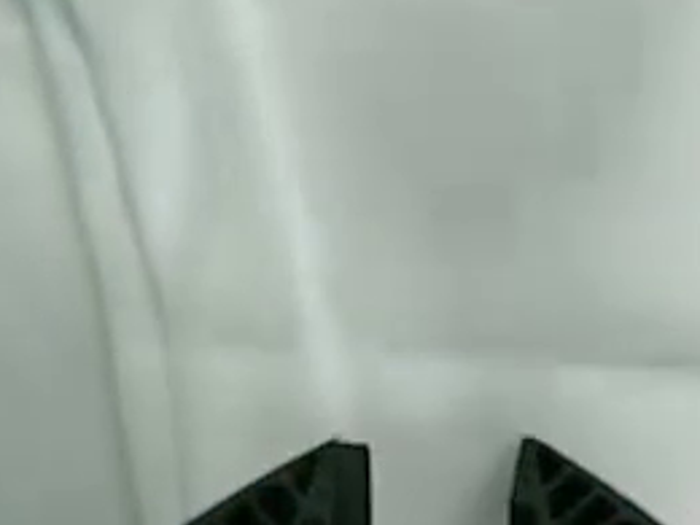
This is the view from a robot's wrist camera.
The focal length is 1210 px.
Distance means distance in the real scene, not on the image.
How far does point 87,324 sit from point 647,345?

6.2 centimetres

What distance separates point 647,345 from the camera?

12.8 centimetres

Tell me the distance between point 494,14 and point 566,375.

3.9 centimetres

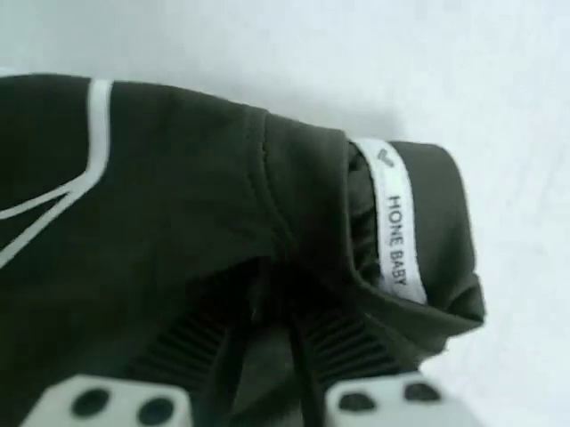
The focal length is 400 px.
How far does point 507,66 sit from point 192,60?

9.6 centimetres

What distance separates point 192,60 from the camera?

12.0 centimetres

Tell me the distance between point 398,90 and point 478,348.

9.3 centimetres

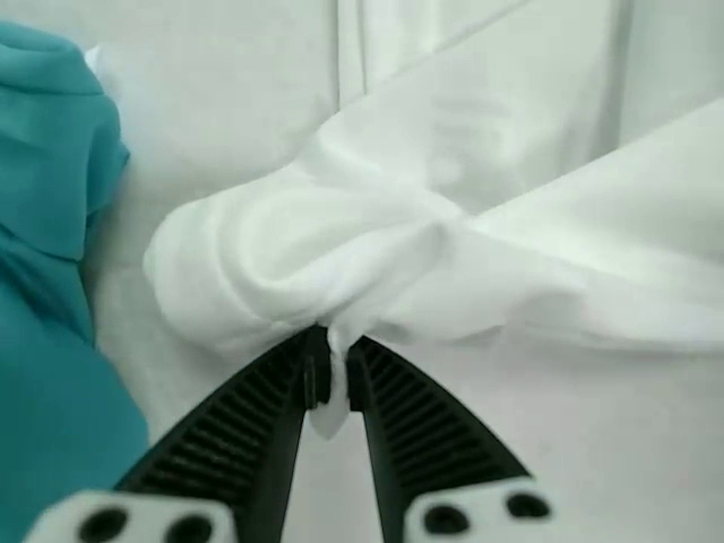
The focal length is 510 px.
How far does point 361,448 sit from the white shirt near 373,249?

7.2 centimetres

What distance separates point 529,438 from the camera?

16.2 centimetres

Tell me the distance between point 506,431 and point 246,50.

13.8 centimetres

